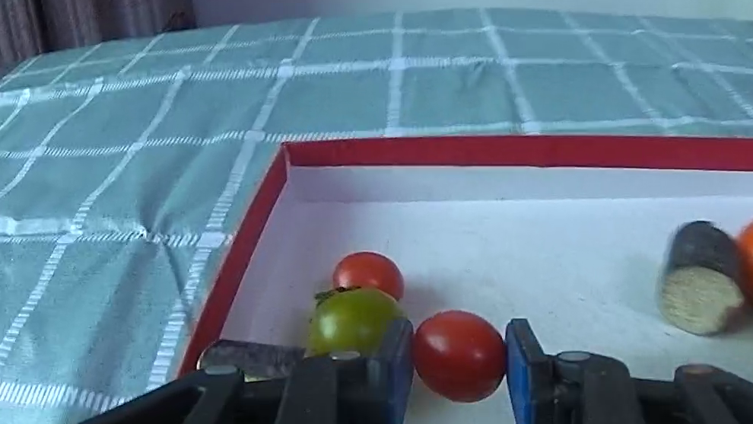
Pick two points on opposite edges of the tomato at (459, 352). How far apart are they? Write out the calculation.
True span ≈ 2.4 cm
Edges: (459, 310), (459, 402)
Span in pixels = 402 - 310 = 92 px
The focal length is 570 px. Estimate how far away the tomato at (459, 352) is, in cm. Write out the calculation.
Distance from the camera = focal length · true span / span in pixels = 570 · 2.4 / 92 = 14.9 cm
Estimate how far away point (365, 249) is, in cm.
25.7
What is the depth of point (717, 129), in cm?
37.0
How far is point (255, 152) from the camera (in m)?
0.34
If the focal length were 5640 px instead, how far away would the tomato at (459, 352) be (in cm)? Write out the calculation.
Distance from the camera = focal length · true span / span in pixels = 5640 · 2.4 / 92 = 147.1 cm
